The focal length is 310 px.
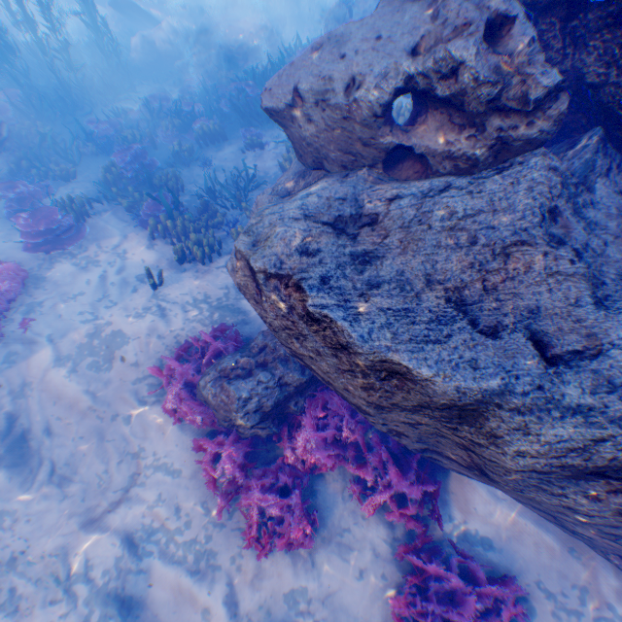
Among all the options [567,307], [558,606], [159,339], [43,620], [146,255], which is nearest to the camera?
[567,307]

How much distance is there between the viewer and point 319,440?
5.27 metres

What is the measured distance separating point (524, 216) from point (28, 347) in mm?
9482

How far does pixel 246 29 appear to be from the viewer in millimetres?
17281

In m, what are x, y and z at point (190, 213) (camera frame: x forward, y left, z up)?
(9.26, 3.57, 2.91)

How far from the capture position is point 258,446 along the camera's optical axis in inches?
227

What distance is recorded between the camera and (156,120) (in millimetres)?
12594

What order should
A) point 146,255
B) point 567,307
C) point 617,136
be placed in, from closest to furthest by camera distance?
point 567,307, point 617,136, point 146,255

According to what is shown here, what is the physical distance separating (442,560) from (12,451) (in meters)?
7.97

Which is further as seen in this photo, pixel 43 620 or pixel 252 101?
pixel 252 101

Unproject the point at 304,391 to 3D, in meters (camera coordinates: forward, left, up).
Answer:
(5.47, 0.11, -1.41)

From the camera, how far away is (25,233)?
27.1ft

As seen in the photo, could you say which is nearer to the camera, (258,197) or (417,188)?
(417,188)

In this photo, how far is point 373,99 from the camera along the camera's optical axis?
3.89 meters

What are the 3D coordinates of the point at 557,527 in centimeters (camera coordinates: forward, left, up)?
(493, -391, -343)

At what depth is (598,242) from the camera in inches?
140

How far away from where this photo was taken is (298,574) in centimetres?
483

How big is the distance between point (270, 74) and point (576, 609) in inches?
656

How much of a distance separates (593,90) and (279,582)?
763cm

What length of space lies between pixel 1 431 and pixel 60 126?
1325cm

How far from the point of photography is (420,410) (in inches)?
140

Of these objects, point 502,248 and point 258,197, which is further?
point 258,197

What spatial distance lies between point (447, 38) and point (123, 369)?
25.3 feet
